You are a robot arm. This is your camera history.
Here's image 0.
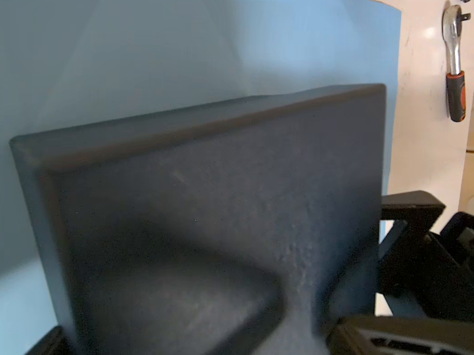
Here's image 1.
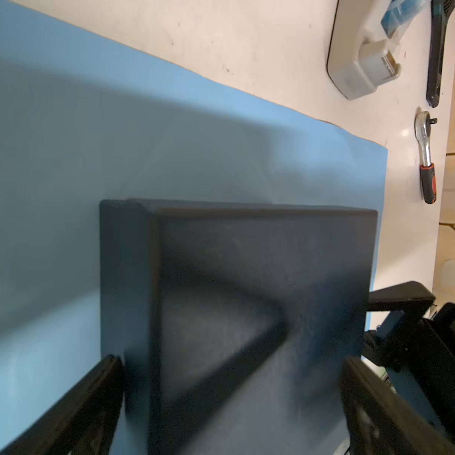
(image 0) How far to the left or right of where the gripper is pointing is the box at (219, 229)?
The sideways correction needed to align the end effector with the box at (219, 229) is 0.4 cm right.
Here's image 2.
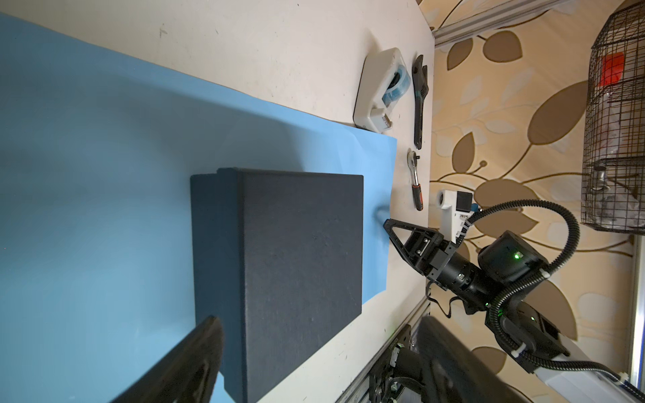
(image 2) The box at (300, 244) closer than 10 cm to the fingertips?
yes
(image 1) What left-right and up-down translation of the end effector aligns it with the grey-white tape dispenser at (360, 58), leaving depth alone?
The sideways and vertical offset from the gripper's axis to the grey-white tape dispenser at (360, 58) is 10.4 cm right and 11.0 cm up.
